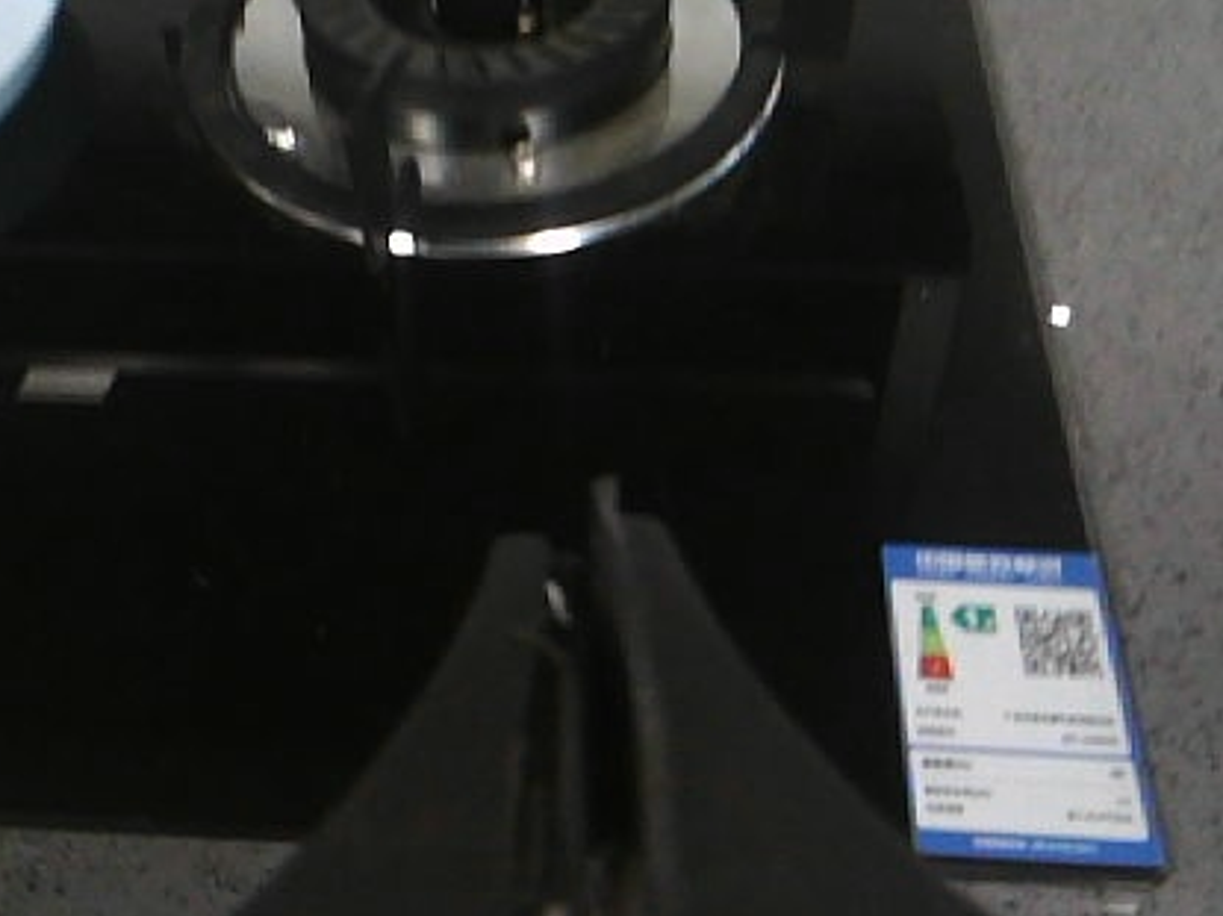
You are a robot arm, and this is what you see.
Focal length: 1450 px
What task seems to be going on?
The gripper is positioned over the stove with nothing clearly held, so the exact task isn't clear.
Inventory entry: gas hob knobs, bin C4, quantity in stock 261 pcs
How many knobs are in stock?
261 pcs
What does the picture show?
A dark gripper is over a glossy black gas stove with a round burner and a blue-and-white energy label, set on a speckled grey counter.
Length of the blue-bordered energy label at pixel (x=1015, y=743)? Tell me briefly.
My estimate is 0.066 m.
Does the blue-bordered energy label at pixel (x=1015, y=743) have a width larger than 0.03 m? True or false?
True.
